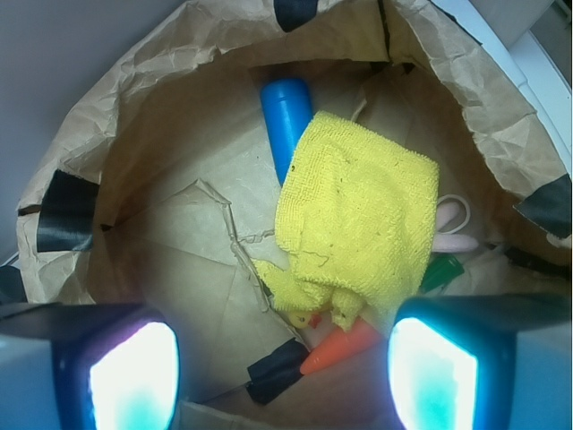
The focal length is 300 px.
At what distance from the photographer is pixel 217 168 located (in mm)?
232

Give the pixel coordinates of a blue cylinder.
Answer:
[287, 117]

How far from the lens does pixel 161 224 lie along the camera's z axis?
0.238 meters

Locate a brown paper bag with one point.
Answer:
[161,124]

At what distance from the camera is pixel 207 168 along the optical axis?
23.3cm

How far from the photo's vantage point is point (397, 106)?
20.9 centimetres

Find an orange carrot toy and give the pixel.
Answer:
(345, 348)

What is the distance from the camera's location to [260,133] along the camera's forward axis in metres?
0.227

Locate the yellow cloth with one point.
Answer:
[358, 220]

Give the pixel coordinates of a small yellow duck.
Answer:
(300, 318)

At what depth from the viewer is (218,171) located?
232 mm
